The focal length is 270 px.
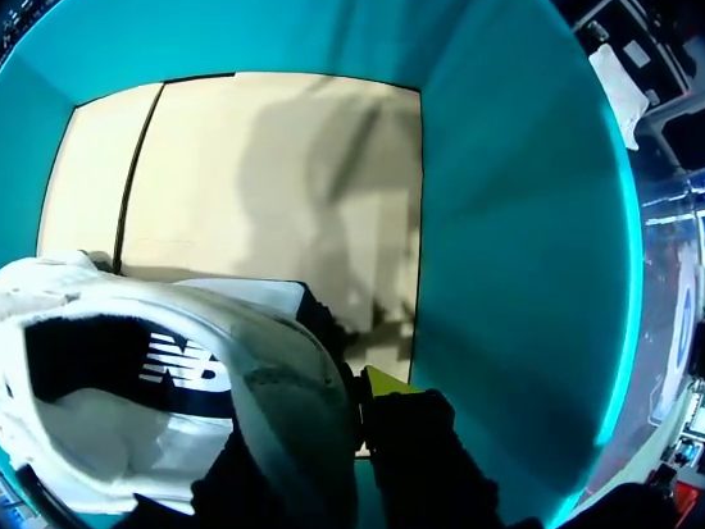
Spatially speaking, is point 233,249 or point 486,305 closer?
point 486,305

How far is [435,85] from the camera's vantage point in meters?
0.150

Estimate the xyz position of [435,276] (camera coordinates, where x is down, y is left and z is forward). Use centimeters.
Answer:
(0.6, -4.6, 14.6)

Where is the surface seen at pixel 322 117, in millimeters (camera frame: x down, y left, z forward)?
(-102, 21, 168)

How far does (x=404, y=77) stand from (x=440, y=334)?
180 millimetres

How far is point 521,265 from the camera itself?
7.8cm

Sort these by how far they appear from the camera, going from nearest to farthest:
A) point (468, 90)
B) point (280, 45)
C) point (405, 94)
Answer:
point (468, 90) < point (280, 45) < point (405, 94)

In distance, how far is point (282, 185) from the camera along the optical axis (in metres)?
0.162

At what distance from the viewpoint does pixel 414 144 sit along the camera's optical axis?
0.176 m

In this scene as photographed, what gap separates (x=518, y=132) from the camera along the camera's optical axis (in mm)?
77

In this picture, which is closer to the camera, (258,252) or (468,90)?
(468,90)

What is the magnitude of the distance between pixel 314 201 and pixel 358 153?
45 mm

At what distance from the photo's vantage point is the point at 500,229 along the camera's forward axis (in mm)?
91

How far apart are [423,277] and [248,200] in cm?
11.9

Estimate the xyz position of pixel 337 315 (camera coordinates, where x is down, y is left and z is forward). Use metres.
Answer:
(0.031, 0.009, 0.161)

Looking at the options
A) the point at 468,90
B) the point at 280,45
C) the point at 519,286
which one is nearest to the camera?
the point at 519,286

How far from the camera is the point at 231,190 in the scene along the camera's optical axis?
0.157m

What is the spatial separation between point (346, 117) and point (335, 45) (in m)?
0.055

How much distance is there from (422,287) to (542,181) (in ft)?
0.345

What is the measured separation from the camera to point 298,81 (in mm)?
167

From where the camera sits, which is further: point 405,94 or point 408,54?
point 405,94

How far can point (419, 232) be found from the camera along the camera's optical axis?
6.79 inches

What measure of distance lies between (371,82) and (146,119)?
0.605ft
